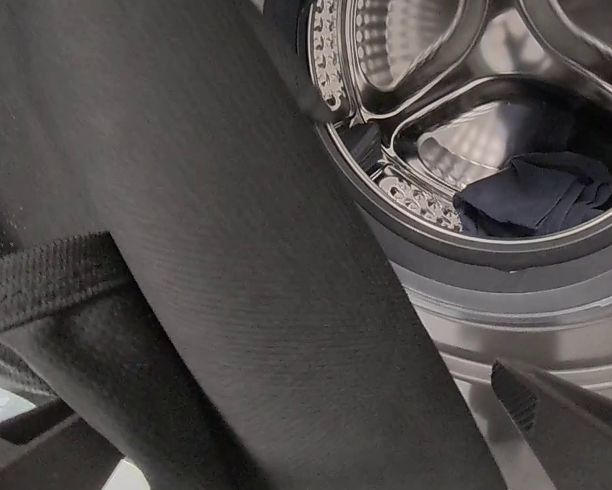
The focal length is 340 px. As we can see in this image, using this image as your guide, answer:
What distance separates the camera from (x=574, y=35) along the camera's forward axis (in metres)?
0.273

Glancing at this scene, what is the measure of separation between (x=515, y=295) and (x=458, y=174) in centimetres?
31.8

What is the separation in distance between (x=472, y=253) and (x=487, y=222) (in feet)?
0.365

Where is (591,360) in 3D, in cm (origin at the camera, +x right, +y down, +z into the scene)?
(20.3, 9.1, 20.0)

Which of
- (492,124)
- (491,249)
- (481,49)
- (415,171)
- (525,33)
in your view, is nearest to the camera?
(491,249)

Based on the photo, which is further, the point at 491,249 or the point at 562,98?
the point at 562,98

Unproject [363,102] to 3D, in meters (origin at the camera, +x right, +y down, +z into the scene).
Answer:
(0.091, -0.225, 0.511)

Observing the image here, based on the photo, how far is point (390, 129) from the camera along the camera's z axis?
0.510 metres

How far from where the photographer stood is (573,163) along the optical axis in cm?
31.1

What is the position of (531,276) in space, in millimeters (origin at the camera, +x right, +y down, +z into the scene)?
(164, 28, 224)

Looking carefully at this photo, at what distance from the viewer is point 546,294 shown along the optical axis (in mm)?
192

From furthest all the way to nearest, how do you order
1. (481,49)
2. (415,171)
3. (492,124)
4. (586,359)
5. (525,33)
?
(415,171) > (492,124) > (481,49) > (525,33) > (586,359)

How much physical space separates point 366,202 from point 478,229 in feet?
0.541

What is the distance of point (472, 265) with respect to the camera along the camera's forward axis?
27.0cm

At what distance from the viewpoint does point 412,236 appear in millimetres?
297

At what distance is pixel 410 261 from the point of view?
270 mm

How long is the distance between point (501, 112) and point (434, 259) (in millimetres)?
270

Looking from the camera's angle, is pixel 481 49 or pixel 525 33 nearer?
pixel 525 33

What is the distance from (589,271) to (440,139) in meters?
0.346

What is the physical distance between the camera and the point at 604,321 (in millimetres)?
181

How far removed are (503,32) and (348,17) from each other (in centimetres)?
23.1

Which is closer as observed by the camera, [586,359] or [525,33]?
[586,359]

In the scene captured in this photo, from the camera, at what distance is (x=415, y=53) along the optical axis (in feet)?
1.372
